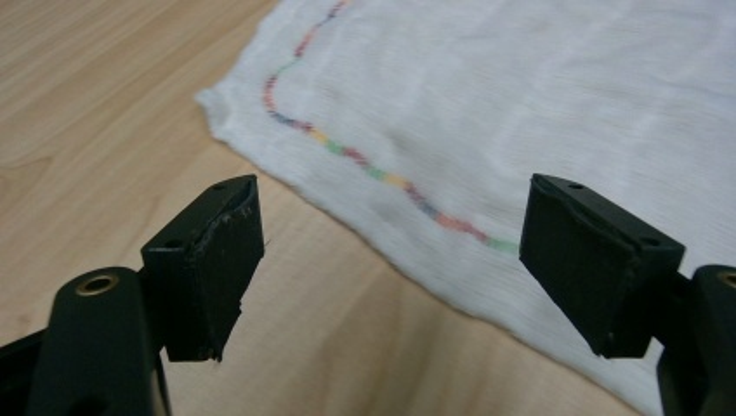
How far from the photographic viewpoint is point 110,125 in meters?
0.19

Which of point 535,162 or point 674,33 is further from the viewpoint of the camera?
point 674,33

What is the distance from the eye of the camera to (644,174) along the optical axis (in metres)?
0.15

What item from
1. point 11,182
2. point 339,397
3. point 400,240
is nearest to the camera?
point 339,397

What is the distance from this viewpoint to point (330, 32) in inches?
8.11

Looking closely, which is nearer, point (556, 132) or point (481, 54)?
point (556, 132)

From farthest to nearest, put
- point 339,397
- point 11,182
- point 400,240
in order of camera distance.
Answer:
point 11,182, point 400,240, point 339,397

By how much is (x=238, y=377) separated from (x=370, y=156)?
101 millimetres

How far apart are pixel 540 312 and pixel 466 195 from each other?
53 millimetres

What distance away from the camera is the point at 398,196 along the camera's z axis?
15.8cm

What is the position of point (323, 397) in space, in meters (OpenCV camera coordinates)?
(-0.015, 0.064, 0.126)

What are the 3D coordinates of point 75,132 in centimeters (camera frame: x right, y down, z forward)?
(-14.6, -3.8, 18.6)

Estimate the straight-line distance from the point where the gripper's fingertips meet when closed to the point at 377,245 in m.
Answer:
0.05

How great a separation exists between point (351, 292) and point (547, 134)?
0.362ft

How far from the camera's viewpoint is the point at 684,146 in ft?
0.52

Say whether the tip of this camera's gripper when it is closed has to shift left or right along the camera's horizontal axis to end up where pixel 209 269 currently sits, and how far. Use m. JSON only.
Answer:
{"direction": "left", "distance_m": 0.036}

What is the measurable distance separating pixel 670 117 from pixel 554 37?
6.7 centimetres

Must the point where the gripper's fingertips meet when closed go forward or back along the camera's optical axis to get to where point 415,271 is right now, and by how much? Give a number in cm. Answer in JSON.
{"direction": "forward", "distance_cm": 3.6}

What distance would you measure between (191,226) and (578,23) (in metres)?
0.21

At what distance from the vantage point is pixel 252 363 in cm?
13.3

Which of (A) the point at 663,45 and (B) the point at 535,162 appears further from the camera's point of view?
(A) the point at 663,45

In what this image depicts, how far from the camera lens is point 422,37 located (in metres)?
0.20

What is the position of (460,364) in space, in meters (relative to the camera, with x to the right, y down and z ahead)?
(0.032, 0.053, 0.128)

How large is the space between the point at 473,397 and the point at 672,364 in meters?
0.07

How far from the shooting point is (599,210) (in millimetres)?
76

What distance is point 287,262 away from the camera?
0.15 metres

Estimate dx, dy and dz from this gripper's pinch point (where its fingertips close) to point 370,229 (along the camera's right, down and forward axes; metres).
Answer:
(-0.004, 0.013, 0.044)
